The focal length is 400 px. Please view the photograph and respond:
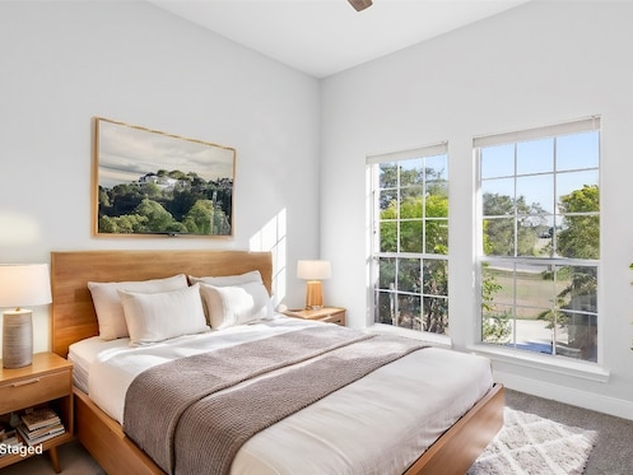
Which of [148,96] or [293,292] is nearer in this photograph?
[148,96]

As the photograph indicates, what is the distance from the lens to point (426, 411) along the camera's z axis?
170cm

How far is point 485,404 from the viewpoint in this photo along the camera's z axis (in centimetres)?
210

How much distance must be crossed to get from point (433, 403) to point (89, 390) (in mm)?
1920

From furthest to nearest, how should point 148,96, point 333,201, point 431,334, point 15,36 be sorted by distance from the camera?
point 333,201
point 431,334
point 148,96
point 15,36

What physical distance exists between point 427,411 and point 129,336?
6.74ft

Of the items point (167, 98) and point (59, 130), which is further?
point (167, 98)

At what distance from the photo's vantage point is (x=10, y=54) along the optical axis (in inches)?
101

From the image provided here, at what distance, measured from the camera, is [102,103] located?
2943 millimetres

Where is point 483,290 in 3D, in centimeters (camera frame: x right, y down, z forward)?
(148, 48, 344)

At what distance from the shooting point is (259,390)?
70.6 inches

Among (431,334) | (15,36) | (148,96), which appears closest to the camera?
(15,36)

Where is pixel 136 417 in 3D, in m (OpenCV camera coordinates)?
(-0.83, 0.83, 1.86)

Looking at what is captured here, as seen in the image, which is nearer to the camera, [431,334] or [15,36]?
[15,36]

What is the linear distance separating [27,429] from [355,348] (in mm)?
1912

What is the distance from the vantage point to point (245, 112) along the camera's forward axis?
3869 mm

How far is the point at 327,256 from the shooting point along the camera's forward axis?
454 centimetres

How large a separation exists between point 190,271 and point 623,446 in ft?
10.7

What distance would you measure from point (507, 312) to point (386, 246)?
4.40 ft

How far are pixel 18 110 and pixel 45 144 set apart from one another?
24 centimetres

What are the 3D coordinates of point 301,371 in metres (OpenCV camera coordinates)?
(-0.08, 0.69, 2.04)

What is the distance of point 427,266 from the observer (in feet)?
12.6

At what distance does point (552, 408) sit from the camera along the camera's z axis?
2839mm
